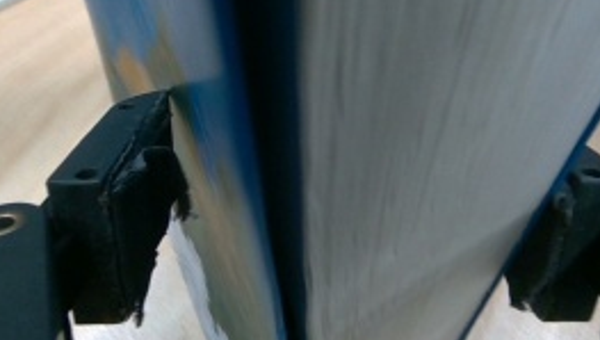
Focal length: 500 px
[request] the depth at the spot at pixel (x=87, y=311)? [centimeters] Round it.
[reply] approx. 8 cm
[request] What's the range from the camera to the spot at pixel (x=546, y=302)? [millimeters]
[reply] approx. 86 mm
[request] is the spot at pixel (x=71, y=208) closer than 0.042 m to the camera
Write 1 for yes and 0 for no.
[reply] 0
